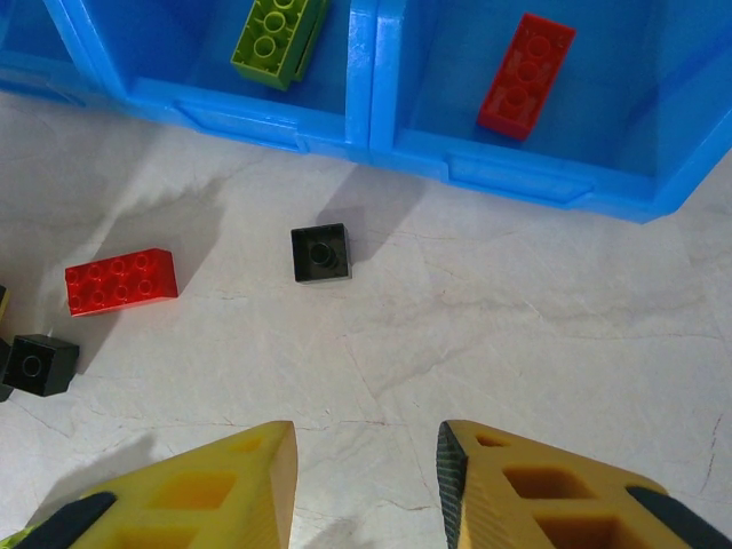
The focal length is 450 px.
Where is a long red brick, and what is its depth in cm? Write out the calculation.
Position in the image: (526, 74)
Edge pixels: (501, 66), (550, 87)
Size in pixels = √((550 - 501)² + (87 - 66)²) = 53 px
Real size ≈ 3.1 cm
Distance = focal length · real size / size in pixels = 450 · 3.1 / 53 = 26.3 cm
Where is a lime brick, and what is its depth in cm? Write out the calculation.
Position in the image: (278, 34)
Edge pixels: (245, 23), (311, 48)
Size in pixels = √((311 - 245)² + (48 - 23)²) = 71 px
Real size ≈ 4.1 cm
Distance = focal length · real size / size in pixels = 450 · 4.1 / 71 = 26.0 cm
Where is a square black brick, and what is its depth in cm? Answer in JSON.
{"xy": [320, 252], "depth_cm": 26.4}
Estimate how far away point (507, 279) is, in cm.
27.2
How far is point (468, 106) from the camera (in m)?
0.280
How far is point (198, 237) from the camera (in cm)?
29.7
